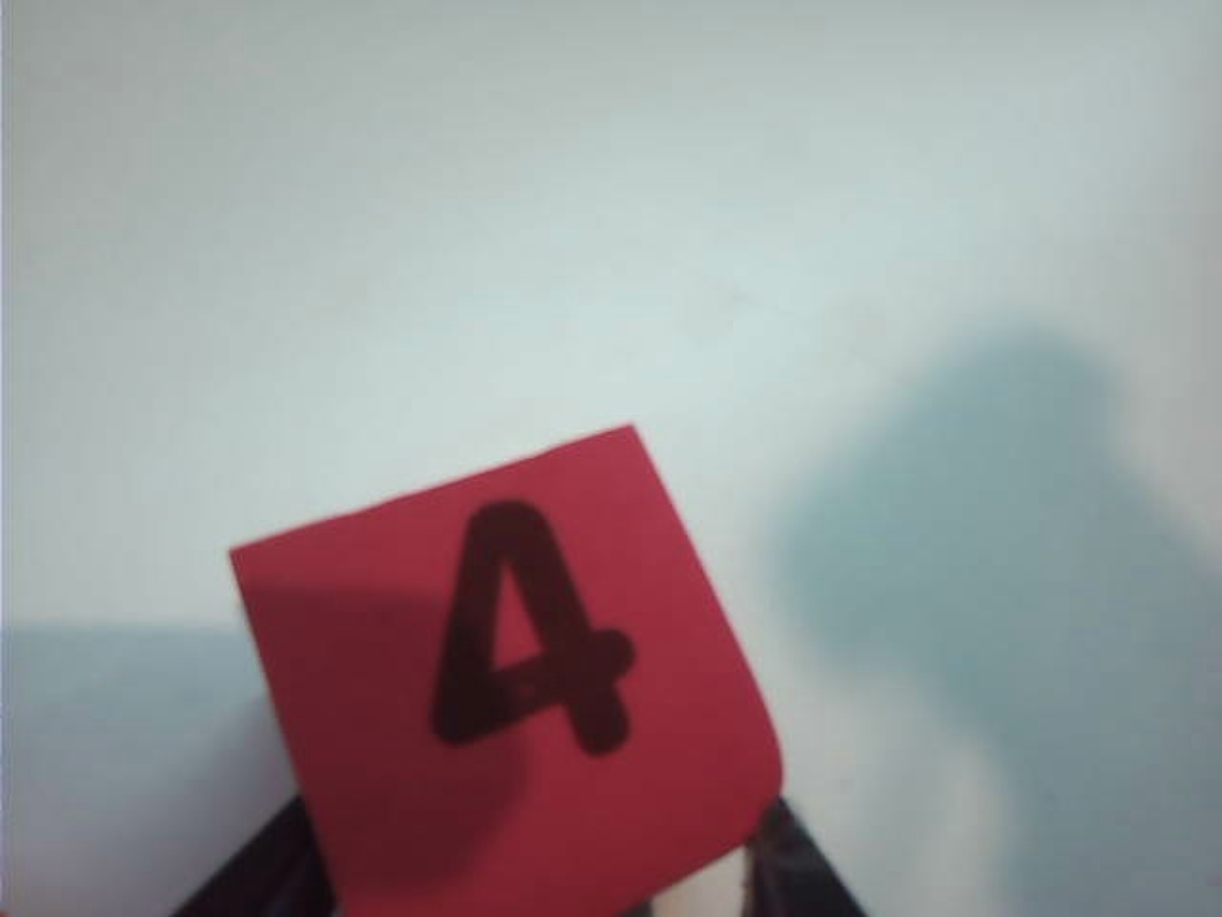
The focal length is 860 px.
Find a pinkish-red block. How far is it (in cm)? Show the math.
Location: (514, 667)
Edges: (296, 771), (732, 635)
Size in the image = √((732 - 296)² + (771 - 635)²) = 457 px
Physical size ≈ 4.9 cm
Depth = focal length × physical size / size in the image = 860 × 4.9 / 457 = 9.2 cm
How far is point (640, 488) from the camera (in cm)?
10.8
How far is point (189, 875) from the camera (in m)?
0.125
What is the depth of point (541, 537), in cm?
10.3
